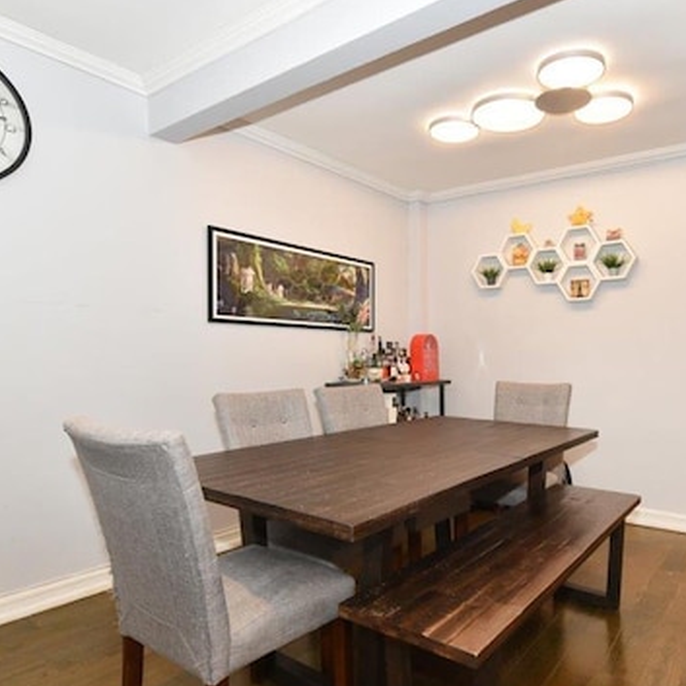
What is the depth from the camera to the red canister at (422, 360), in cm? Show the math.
Edges: (423, 333), (424, 381)
True size across the view: about 38.7 cm
Size in the image = sqrt((424 - 423)^2 + (381 - 333)^2) = 48 px
Focal length: about 540 px
Depth = focal length * true size / size in the image = 540 * 38.7 / 48 = 435.4 cm
